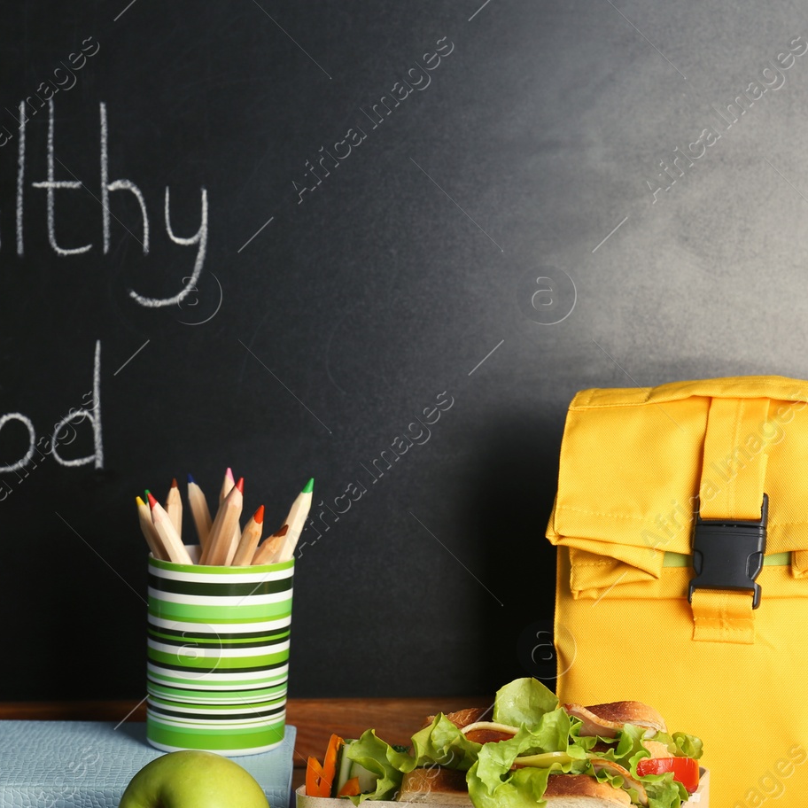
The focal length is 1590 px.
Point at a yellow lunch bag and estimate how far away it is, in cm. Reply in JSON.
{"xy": [756, 594], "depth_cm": 79.6}
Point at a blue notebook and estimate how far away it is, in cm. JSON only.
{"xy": [36, 773], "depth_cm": 77.6}
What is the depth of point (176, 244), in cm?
94.2
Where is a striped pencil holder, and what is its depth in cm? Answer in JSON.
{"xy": [218, 655], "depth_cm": 80.7}
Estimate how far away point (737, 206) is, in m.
0.95
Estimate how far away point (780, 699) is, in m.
0.80
